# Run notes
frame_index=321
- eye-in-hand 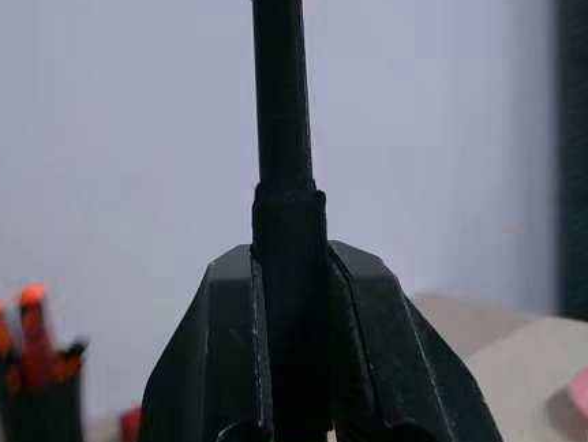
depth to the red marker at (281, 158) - 9.1 centimeters.
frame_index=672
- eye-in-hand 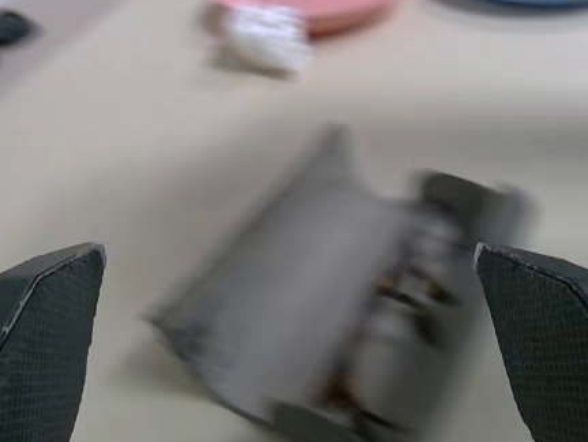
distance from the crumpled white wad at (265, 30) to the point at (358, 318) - 27.0 centimeters.
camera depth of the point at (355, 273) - 26.6 centimeters.
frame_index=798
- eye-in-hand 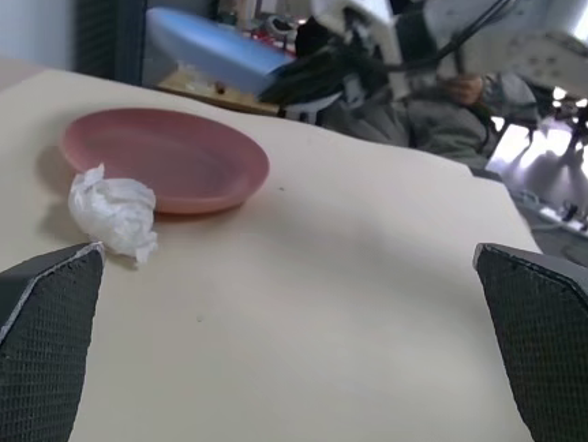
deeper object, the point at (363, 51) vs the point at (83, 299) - The point at (363, 51).
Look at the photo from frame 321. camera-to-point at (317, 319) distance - 8.8 centimeters.
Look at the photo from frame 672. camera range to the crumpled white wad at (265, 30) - 42.6 centimeters.
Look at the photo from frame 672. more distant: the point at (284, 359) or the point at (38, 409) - The point at (284, 359).
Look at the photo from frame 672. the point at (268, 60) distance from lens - 42.6 centimeters.
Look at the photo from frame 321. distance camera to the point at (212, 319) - 7.0 centimeters.
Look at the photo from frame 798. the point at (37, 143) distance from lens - 48.7 centimeters.
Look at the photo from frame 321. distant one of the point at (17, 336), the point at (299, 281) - The point at (17, 336).
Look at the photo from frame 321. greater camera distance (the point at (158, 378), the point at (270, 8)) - The point at (270, 8).
